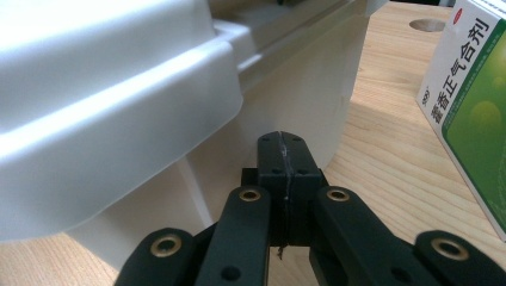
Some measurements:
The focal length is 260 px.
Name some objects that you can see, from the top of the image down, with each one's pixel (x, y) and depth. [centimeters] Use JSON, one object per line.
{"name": "green and white box", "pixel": [462, 93], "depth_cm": 17.8}
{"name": "white plastic bin", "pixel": [129, 122], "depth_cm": 6.0}

